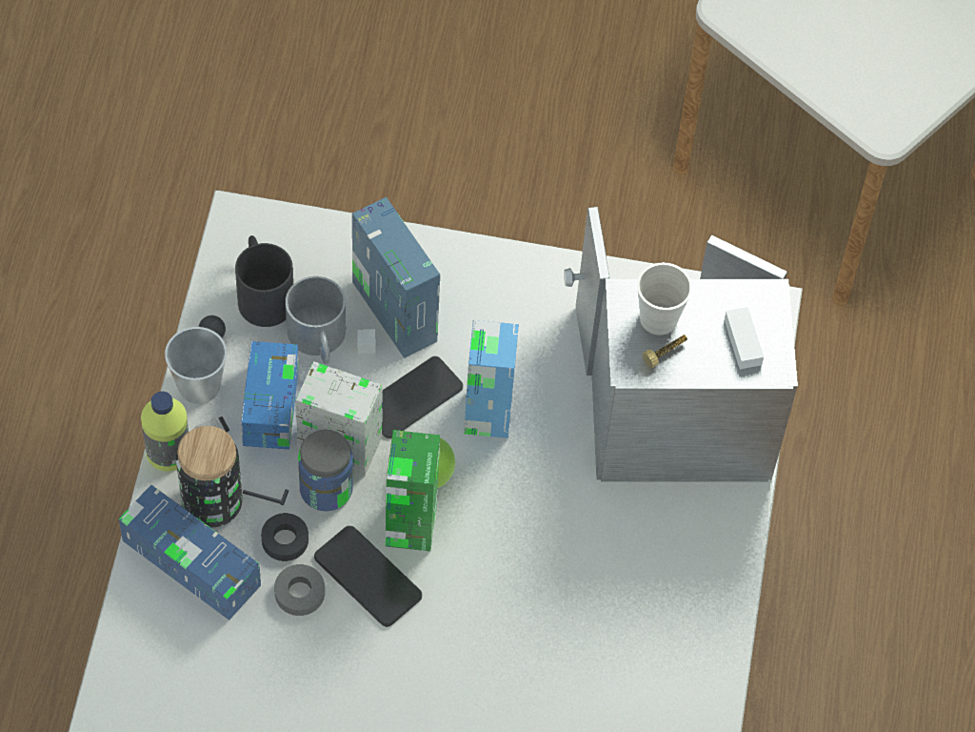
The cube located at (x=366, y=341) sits 398 cm from the camera.
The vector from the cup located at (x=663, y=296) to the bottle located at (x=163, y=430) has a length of 71 cm.
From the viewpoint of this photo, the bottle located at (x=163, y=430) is 380 cm away.
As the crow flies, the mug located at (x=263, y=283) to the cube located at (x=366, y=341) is 19 cm.
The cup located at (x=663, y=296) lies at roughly 374 cm from the camera.
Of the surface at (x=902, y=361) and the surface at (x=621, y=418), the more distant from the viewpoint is the surface at (x=902, y=361).
